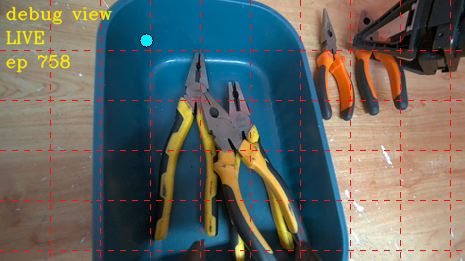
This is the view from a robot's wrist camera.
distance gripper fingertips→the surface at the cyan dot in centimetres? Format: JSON {"value_cm": 18.3}
